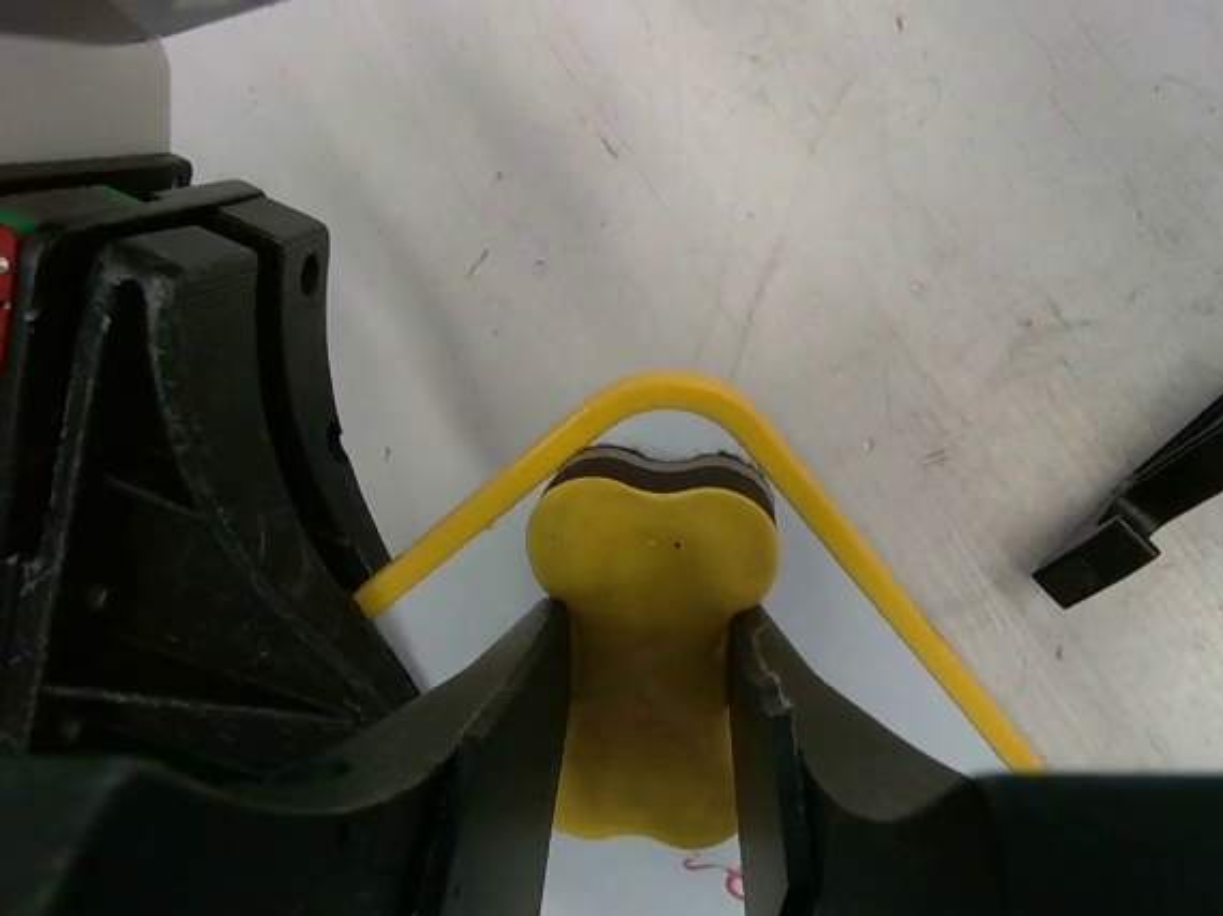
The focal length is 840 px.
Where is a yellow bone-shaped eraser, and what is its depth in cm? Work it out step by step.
Location: (644, 644)
Endpoints: (630, 836), (658, 459)
Apparent span = √((658 - 630)² + (836 - 459)²) = 378 px
Actual span ≈ 6.9 cm
Distance from the camera = focal length × actual span / apparent span = 840 × 6.9 / 378 = 15.3 cm
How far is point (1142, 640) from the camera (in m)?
0.234
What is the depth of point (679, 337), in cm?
26.7
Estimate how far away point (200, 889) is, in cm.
4.0
